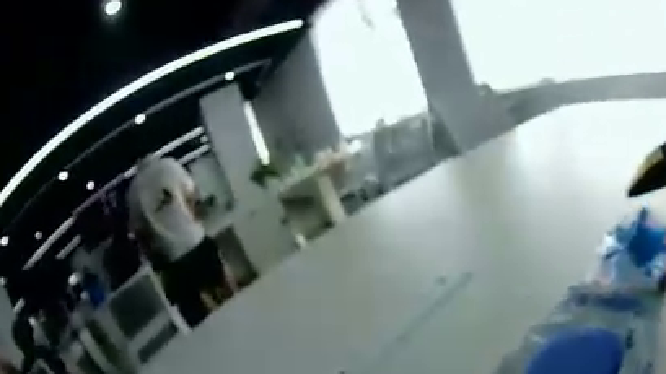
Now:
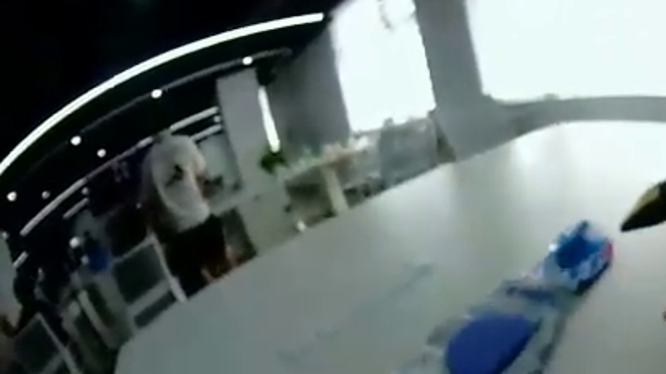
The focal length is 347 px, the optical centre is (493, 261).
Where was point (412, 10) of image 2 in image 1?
[394, 5]
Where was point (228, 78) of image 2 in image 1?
[212, 96]
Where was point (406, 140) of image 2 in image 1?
[400, 140]
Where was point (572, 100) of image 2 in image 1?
[570, 82]
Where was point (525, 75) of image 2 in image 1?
[517, 61]
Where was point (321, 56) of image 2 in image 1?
[303, 63]
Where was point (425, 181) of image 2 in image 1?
[428, 180]
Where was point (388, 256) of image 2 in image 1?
[411, 266]
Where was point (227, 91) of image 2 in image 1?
[211, 110]
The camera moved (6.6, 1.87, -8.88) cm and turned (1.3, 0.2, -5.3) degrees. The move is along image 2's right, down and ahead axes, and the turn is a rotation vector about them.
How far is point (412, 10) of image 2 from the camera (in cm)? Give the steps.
Same point in image 1: (394, 5)
Lens distortion: too large to triangulate
Estimated depth ≈ 275.2 cm
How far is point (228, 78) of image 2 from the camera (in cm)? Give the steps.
Same point in image 1: (212, 96)
Lens distortion: too large to triangulate
Estimated depth ≈ 365.4 cm
